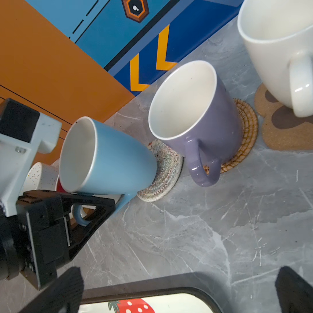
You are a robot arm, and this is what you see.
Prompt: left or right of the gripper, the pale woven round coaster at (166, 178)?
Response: Left

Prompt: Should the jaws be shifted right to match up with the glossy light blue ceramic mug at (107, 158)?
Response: No

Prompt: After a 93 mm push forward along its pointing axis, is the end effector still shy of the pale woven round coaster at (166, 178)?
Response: Yes

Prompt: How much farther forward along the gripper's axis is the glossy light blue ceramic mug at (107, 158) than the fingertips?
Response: 13.2 cm

